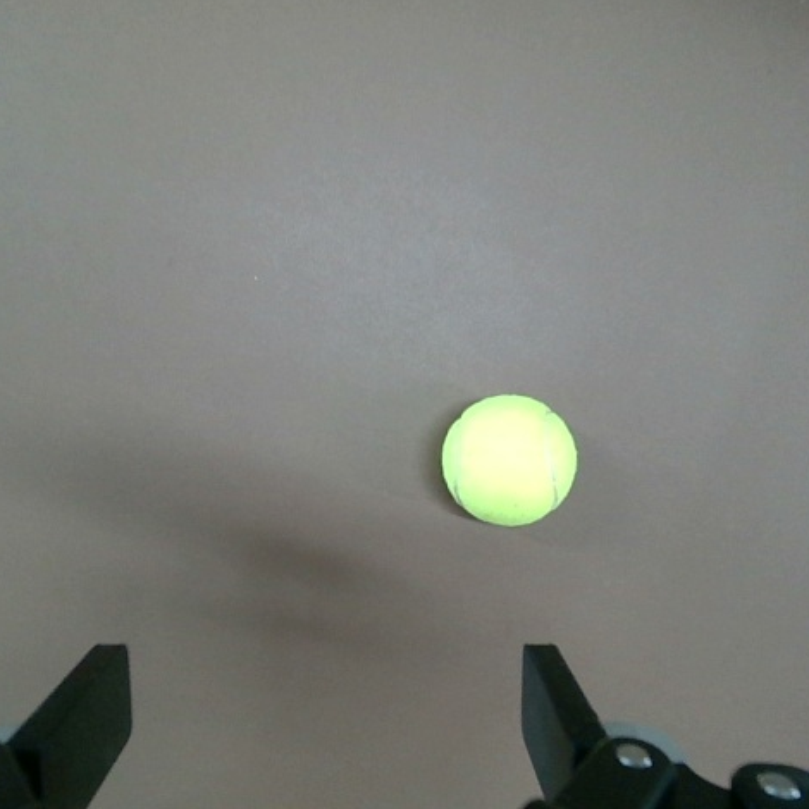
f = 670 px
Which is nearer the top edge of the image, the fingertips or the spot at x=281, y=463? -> The spot at x=281, y=463
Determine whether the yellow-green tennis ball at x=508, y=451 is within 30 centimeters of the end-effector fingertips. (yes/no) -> Yes
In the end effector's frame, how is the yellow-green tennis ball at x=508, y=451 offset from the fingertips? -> 7.6 centimeters right, 2.6 centimeters up and 15.6 centimeters forward
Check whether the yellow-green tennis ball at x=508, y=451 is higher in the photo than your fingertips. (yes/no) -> Yes
